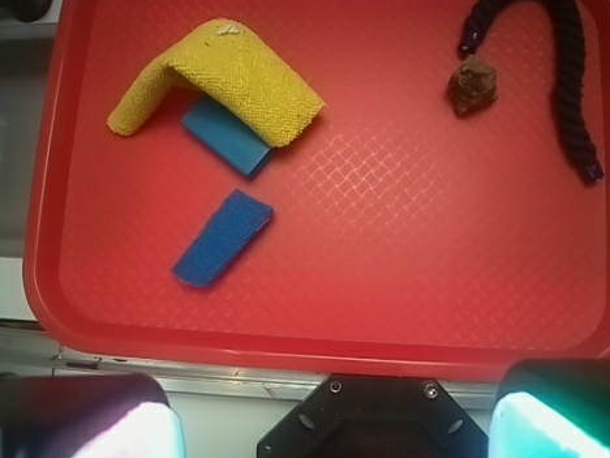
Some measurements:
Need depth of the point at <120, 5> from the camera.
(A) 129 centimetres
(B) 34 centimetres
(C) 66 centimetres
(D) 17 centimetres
B
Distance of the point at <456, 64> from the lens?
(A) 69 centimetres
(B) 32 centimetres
B
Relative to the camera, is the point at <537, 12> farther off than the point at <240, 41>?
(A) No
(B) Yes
B
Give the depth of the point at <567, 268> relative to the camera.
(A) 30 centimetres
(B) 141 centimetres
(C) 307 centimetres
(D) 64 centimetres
A
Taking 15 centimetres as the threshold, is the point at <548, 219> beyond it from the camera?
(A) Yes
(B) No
A
